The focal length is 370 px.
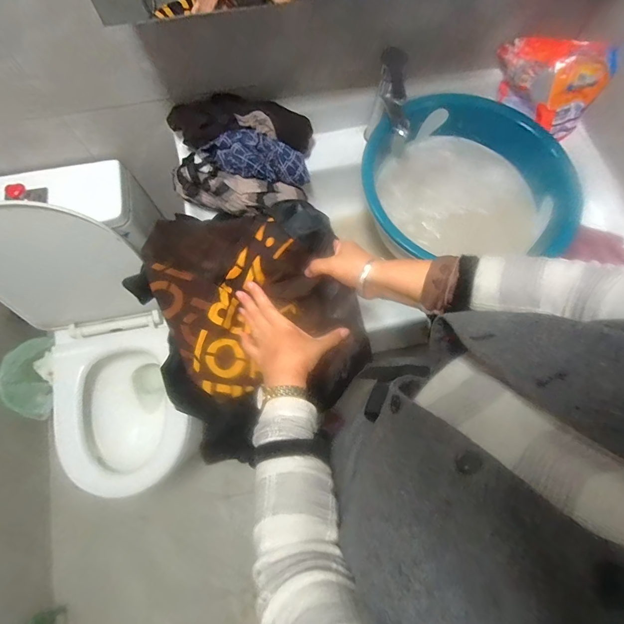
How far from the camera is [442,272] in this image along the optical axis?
1.412 ft

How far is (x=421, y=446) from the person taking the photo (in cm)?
24.9

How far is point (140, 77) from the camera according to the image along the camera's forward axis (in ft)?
2.061

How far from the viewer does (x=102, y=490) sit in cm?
94.4

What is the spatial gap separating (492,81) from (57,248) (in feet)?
3.206

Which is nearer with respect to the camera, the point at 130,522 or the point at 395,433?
the point at 395,433

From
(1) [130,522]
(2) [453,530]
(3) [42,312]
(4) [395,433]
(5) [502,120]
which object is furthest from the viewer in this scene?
(1) [130,522]

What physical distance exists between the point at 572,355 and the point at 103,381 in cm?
120.6

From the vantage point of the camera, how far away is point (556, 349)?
260mm

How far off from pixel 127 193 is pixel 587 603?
912 mm

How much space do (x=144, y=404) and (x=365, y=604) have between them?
1.113 metres

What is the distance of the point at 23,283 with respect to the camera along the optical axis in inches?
32.94

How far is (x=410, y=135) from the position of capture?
75.6cm

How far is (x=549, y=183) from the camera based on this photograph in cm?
71.5

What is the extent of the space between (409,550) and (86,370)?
1.001 m

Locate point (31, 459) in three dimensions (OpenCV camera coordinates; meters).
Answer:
(-0.884, 0.465, 1.155)

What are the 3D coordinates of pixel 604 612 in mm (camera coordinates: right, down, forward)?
(107, 110, 134)

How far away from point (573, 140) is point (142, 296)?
896 millimetres

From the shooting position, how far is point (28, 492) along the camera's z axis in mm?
1133

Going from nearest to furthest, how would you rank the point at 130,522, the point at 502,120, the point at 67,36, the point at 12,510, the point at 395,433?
1. the point at 395,433
2. the point at 67,36
3. the point at 502,120
4. the point at 12,510
5. the point at 130,522

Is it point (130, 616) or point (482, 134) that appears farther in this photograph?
point (130, 616)

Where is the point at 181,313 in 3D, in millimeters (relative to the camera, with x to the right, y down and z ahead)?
(-201, 2, 565)

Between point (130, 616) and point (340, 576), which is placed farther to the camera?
point (130, 616)
